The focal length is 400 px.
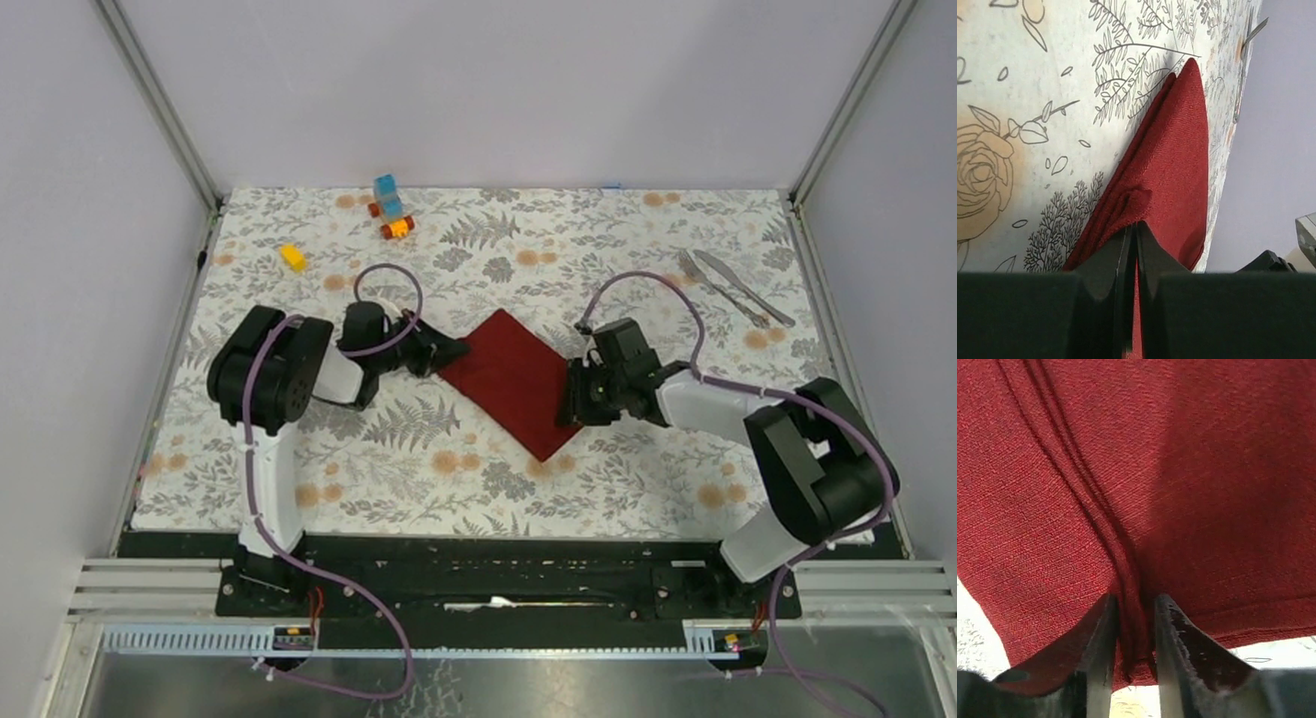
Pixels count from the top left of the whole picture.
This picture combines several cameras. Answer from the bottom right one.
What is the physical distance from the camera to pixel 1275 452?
113 mm

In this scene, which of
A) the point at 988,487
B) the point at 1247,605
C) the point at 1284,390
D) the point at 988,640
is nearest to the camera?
the point at 1284,390

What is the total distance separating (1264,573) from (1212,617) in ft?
0.077

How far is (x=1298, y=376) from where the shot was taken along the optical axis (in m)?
0.105

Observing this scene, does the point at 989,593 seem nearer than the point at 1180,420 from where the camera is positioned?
No

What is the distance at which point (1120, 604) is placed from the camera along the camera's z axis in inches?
5.71

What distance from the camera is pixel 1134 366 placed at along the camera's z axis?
12.2 cm

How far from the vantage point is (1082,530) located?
5.56 inches

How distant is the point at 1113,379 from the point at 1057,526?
5.3 cm

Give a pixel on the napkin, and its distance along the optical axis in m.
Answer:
(1157, 457), 0.128 m

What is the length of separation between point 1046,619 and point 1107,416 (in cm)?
8.5

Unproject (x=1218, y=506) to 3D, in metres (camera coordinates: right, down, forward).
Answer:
(0.026, -0.010, 0.125)

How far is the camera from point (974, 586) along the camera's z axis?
0.562 ft

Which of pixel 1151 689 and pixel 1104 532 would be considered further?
pixel 1151 689

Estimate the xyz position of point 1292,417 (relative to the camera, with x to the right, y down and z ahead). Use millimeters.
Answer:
(42, -33, 108)

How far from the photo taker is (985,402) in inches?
5.62

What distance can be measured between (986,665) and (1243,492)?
0.174 meters

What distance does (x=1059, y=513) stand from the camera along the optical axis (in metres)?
0.143
